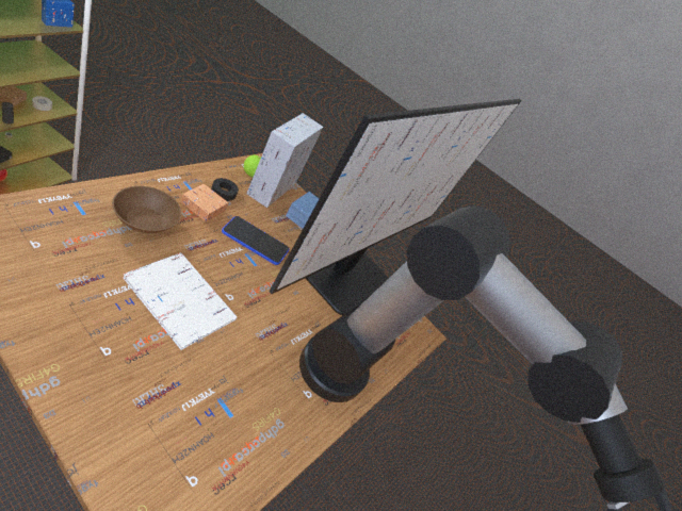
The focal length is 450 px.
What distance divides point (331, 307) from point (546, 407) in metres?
0.489

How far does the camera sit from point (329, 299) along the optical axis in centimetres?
102.4

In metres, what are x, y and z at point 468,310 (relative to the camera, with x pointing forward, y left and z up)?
(2.563, -0.723, -0.312)

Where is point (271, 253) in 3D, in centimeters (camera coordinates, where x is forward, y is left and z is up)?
(104.3, 16.1, 0.4)

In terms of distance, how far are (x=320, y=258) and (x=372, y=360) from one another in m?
0.213

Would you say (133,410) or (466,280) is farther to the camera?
(133,410)

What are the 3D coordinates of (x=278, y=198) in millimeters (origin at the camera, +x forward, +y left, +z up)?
(1210, 167, 153)

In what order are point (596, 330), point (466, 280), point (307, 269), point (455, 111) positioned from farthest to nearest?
point (307, 269) > point (455, 111) > point (596, 330) > point (466, 280)

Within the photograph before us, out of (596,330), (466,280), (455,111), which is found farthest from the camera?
(455,111)

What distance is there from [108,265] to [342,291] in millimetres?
494

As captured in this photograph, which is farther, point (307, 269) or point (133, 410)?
point (307, 269)

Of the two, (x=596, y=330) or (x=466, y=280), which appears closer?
(x=466, y=280)

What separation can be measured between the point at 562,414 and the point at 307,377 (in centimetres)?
43.0

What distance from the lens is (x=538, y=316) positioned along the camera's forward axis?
63.1 cm

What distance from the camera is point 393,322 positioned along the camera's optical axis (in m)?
0.722

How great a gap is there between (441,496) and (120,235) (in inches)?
58.33

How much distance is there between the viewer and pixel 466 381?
2168mm

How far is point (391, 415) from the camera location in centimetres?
184.4

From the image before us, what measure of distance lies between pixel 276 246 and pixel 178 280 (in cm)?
26.0

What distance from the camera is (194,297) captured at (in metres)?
0.869

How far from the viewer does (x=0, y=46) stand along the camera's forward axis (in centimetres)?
154.0

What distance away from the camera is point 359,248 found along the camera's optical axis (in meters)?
0.999

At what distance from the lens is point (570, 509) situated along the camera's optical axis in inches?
75.76
